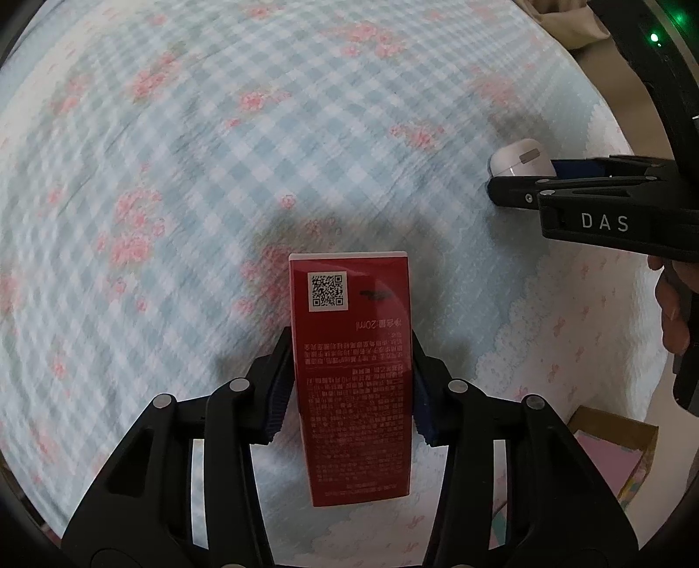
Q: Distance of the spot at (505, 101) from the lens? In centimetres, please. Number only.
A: 14.8
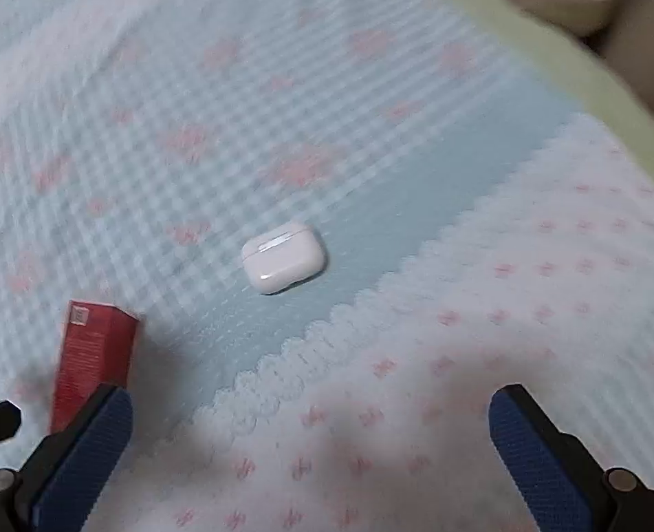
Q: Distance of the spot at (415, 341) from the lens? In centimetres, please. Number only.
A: 29.3
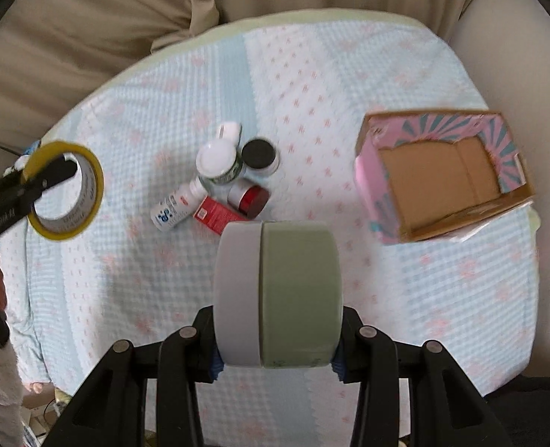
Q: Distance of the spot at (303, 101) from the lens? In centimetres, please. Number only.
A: 38.7
